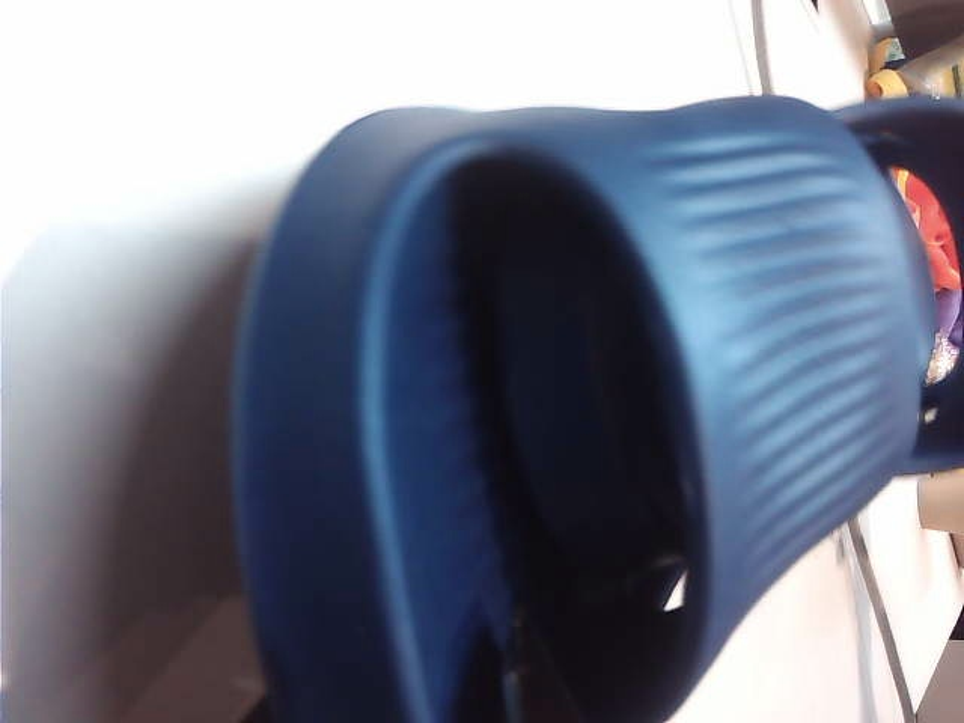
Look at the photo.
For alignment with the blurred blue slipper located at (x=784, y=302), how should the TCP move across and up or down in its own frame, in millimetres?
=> 52 to the right, 38 up
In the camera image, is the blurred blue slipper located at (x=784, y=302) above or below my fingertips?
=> above
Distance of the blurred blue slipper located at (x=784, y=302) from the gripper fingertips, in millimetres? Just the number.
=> 71
